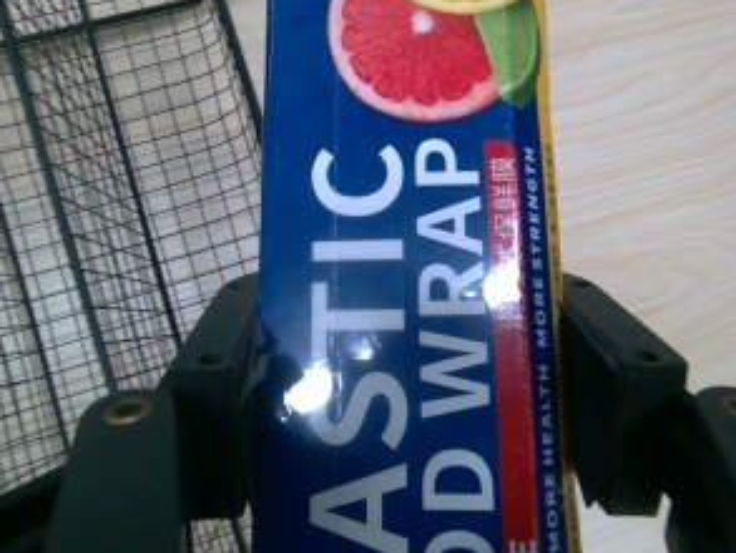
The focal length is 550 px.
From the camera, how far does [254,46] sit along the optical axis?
33.3cm

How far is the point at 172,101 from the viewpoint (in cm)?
32.5

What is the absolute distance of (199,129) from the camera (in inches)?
12.82

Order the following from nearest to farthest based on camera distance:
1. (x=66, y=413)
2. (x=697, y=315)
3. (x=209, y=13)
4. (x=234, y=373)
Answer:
(x=234, y=373) → (x=66, y=413) → (x=209, y=13) → (x=697, y=315)

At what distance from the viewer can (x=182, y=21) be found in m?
0.329

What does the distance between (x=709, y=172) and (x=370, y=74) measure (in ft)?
1.197

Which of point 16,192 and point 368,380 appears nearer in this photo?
point 368,380

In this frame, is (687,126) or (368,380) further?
(687,126)

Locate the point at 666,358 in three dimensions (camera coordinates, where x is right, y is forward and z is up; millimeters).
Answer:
(39, 71, -11)

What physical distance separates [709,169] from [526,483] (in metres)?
0.374

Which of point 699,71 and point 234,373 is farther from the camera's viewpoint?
point 699,71

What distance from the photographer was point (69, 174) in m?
0.306

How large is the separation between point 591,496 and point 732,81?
0.408 metres

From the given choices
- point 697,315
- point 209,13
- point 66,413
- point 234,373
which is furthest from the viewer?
point 697,315

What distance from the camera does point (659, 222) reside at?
36.2 centimetres

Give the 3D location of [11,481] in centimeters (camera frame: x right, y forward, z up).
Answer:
(-19.8, 29.4, -11.4)

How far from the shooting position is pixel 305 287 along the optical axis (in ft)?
0.275

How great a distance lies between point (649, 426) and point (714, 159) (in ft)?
1.223

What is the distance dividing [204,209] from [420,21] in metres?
0.254

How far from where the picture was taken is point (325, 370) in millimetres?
81

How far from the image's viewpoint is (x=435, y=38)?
0.297ft

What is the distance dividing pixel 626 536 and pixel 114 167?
38.3cm

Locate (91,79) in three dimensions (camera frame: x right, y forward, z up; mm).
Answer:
(-165, 318, 117)
